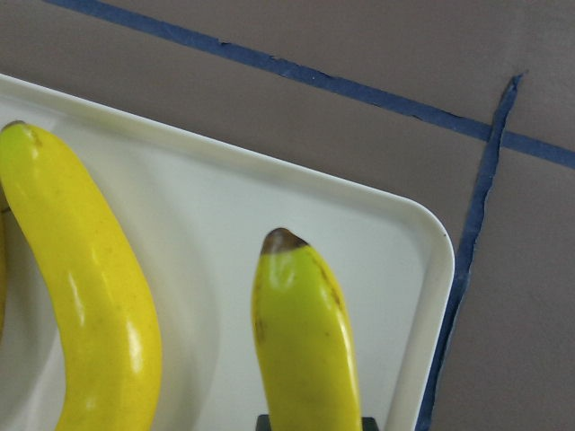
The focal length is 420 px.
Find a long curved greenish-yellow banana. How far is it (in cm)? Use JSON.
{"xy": [300, 321], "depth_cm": 13.6}
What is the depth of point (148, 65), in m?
0.239
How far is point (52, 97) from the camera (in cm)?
23.0
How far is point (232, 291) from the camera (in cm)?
22.5
